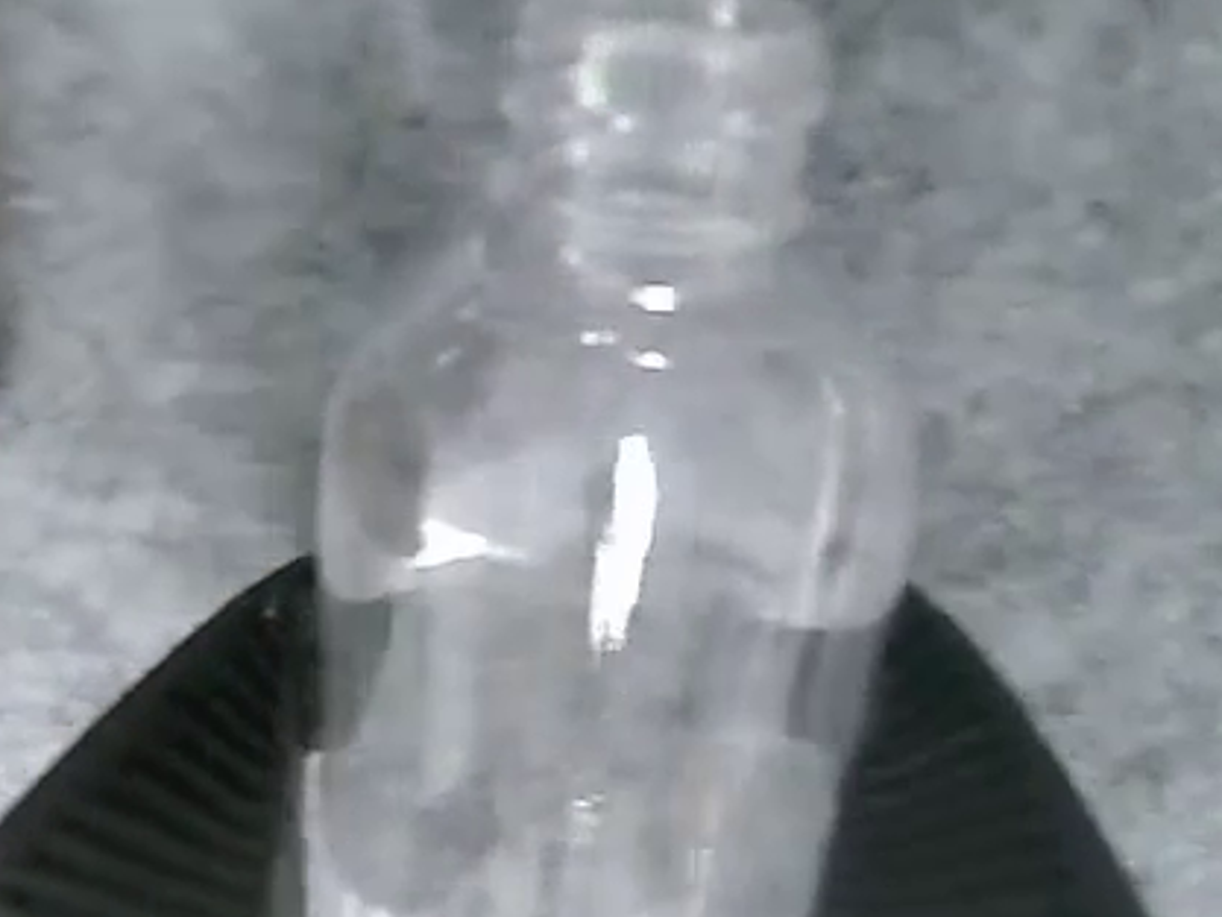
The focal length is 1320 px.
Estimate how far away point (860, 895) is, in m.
0.087
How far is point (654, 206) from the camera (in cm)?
10.1
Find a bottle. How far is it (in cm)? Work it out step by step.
Location: (616, 464)
Endpoints: (319, 516), (910, 541)
Span in pixels = √((910 - 319)² + (541 - 516)²) = 592 px
Actual span ≈ 5.3 cm
Distance from the camera = focal length · actual span / span in pixels = 1320 · 5.3 / 592 = 11.8 cm
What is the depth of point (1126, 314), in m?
0.113
